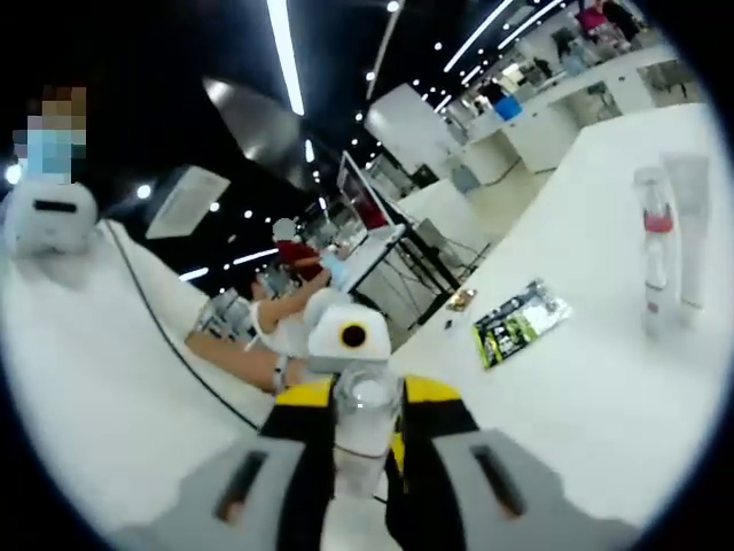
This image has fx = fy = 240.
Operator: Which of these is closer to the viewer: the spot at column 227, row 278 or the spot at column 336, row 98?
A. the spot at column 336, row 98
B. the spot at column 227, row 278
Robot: A
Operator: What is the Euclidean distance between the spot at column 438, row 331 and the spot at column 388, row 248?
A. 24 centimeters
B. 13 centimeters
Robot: A
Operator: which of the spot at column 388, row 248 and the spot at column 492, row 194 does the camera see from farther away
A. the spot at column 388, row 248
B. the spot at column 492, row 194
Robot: B
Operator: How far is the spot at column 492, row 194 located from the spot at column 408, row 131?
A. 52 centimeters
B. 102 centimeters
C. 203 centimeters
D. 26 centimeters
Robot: C
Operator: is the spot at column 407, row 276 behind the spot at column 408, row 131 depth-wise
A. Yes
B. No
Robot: B
